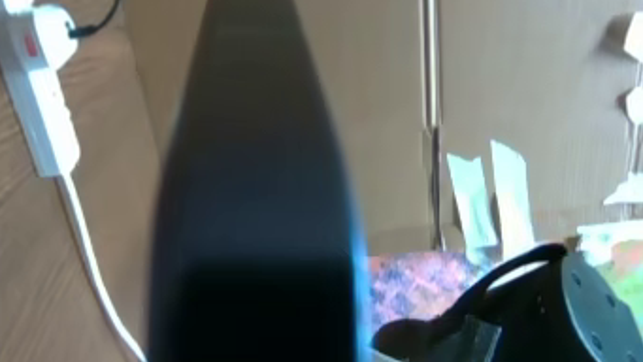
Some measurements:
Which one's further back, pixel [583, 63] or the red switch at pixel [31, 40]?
Pixel [583, 63]

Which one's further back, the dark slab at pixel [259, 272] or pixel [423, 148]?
Pixel [423, 148]

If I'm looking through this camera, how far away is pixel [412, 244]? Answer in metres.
1.06m

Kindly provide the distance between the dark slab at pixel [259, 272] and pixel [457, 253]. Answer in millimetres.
1054mm

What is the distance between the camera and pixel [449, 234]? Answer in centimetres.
105cm

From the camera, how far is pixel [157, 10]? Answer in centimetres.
89cm

